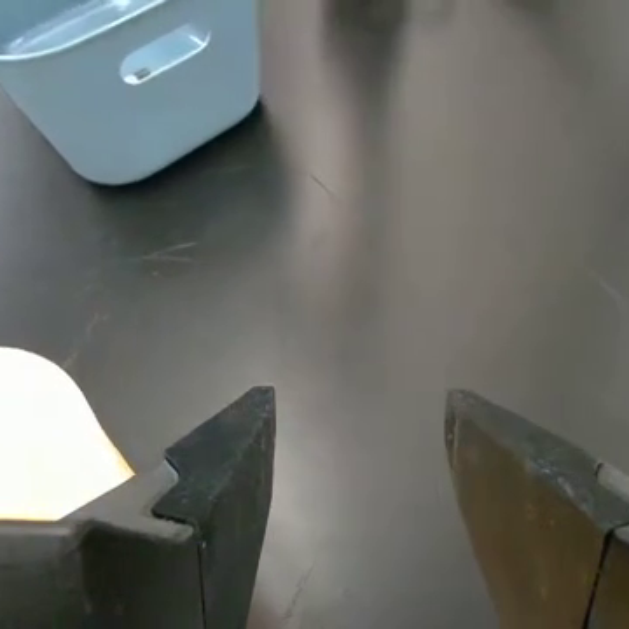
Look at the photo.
Prompt: left or right of the gripper, the blue bin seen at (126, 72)?
Response: left

Prompt: Determine the axial distance between the fingertips and the blue bin.
Response: 295 millimeters

Prompt: In the picture from the camera on the wrist, what's the up/down difference between the blue bin and the gripper's direction line?
Response: up 82 millimeters

